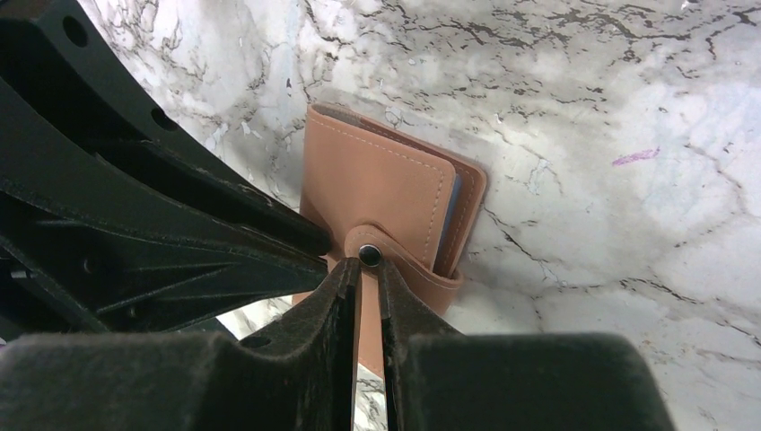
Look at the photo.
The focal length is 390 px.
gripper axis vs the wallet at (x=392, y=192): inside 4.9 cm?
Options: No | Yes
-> Yes
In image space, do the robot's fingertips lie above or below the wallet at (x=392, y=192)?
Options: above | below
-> below
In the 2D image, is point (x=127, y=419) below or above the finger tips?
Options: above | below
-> below
